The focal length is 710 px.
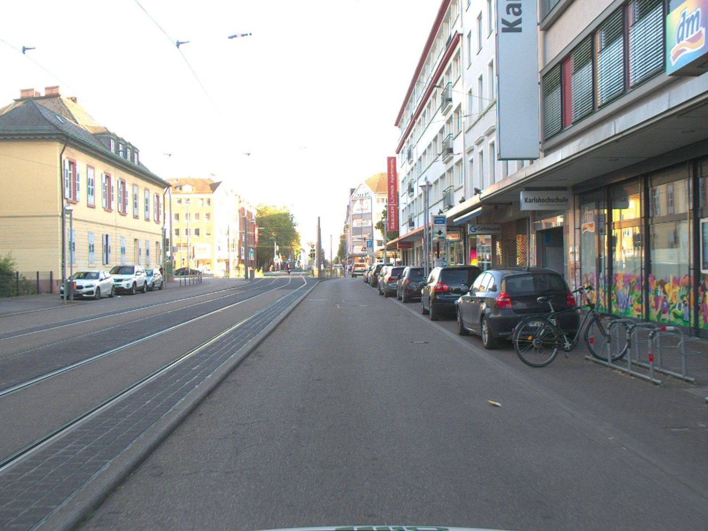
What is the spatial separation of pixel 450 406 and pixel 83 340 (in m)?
9.68

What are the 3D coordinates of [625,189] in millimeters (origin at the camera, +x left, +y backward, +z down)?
(-6282, -16504, -1684)

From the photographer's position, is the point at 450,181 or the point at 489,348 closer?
the point at 489,348

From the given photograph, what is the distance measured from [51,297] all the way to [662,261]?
3373 centimetres

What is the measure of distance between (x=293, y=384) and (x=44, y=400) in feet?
9.83

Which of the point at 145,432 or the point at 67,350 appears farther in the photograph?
the point at 67,350

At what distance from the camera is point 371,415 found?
7.40 m

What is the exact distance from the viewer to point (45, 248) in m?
42.1

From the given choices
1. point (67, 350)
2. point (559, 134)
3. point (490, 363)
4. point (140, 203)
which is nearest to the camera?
point (490, 363)

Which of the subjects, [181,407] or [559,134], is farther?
[559,134]

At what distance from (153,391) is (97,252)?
4319 cm

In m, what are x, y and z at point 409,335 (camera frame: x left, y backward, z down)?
(-1.24, -16.08, 1.50)

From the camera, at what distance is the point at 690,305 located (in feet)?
44.6

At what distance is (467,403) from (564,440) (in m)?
1.84

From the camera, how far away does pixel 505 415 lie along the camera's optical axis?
7.47 metres

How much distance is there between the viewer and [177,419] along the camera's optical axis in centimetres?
677

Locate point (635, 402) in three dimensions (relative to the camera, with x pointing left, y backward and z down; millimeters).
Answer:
(-3160, -8030, 1458)

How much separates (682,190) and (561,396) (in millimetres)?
7329

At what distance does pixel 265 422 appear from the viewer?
7.13 m

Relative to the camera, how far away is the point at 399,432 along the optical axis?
671 centimetres

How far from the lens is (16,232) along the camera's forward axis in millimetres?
42072

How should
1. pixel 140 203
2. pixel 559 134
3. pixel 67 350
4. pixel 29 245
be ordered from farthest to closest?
pixel 140 203 → pixel 29 245 → pixel 559 134 → pixel 67 350

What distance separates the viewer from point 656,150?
1376 cm
